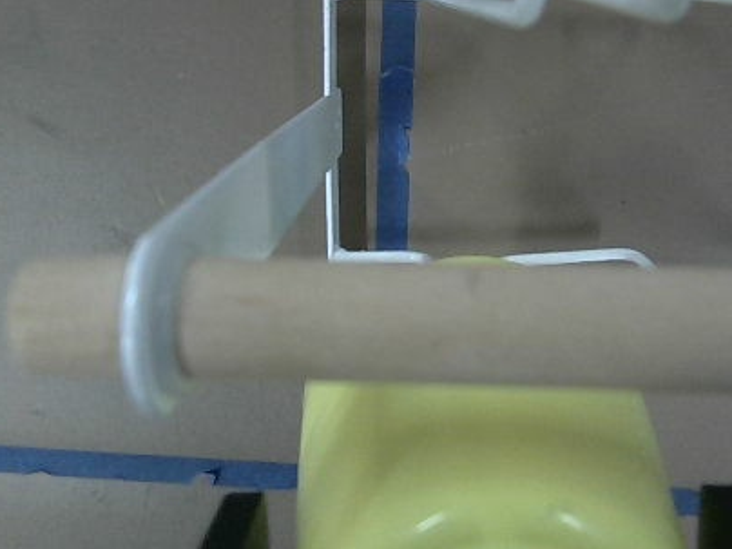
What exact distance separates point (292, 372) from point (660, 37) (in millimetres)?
193

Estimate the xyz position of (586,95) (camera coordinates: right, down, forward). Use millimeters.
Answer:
(65, -53, 244)

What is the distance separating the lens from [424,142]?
252mm

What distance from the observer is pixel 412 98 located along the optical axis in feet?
0.815

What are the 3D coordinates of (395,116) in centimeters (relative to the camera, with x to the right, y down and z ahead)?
(0.9, -4.7, 25.0)

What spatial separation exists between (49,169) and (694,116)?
0.650 feet

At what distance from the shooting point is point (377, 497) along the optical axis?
11.9 centimetres

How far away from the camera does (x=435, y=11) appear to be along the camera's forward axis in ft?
0.790

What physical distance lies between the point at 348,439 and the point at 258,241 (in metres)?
0.037

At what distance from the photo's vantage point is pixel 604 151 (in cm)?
24.8

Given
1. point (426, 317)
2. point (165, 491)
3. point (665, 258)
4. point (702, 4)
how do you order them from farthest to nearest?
1. point (165, 491)
2. point (665, 258)
3. point (702, 4)
4. point (426, 317)

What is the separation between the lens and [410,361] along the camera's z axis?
0.085m

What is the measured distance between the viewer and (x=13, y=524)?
12.05 inches

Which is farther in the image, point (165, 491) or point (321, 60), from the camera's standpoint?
point (165, 491)

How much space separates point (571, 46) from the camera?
0.240m

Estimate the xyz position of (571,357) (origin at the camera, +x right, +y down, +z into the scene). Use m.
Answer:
(0.021, 0.008, 0.084)

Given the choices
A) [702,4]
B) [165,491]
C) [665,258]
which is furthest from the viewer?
[165,491]

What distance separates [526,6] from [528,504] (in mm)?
166

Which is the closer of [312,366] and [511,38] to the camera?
[312,366]

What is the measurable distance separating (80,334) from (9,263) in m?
0.209

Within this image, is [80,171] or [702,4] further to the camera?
[80,171]

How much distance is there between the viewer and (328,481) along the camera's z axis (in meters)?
0.136

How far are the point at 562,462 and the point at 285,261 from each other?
5.1 centimetres
